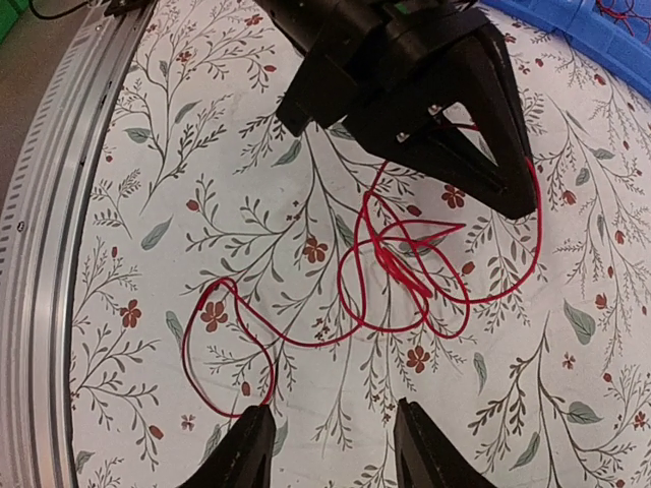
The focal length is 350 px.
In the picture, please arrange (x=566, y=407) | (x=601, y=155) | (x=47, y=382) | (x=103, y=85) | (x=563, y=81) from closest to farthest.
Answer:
(x=566, y=407) < (x=47, y=382) < (x=601, y=155) < (x=563, y=81) < (x=103, y=85)

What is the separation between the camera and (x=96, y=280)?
213 mm

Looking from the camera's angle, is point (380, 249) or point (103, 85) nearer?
point (380, 249)

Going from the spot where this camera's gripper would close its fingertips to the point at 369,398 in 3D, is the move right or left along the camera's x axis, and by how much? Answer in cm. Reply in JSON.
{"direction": "right", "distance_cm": 2.2}

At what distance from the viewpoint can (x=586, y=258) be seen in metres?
0.19

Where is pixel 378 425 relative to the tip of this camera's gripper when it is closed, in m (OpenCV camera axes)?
(0.028, 0.050, 0.080)

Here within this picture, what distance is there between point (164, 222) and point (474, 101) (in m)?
0.20

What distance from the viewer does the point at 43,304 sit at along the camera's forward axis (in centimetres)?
20.9

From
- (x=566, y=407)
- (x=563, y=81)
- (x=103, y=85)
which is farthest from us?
(x=103, y=85)

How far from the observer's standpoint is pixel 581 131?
0.23 m

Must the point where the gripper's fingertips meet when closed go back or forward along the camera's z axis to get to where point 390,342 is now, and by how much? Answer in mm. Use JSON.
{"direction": "forward", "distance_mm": 95}

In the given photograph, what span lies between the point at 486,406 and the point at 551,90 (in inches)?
10.23

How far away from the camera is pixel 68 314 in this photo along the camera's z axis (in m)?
0.21

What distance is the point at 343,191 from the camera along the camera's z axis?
22.0 cm

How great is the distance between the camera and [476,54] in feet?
0.32

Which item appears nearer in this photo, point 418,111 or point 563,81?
point 418,111

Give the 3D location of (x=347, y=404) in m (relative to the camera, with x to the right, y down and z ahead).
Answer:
(0.011, 0.091, 0.179)

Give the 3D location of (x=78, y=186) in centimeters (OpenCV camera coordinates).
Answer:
(-21.2, -4.7, 24.1)

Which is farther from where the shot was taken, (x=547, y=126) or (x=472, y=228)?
(x=547, y=126)

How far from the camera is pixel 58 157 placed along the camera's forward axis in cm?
25.5

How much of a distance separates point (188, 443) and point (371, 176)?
206 mm

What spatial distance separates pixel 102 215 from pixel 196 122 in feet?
0.34

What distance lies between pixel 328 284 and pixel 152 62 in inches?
11.00

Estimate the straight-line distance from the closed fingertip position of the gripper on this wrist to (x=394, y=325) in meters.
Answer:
0.10

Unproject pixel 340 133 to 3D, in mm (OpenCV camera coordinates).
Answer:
(9, -76, 235)

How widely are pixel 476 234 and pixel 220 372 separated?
178 mm

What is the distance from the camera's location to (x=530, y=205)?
0.13 metres
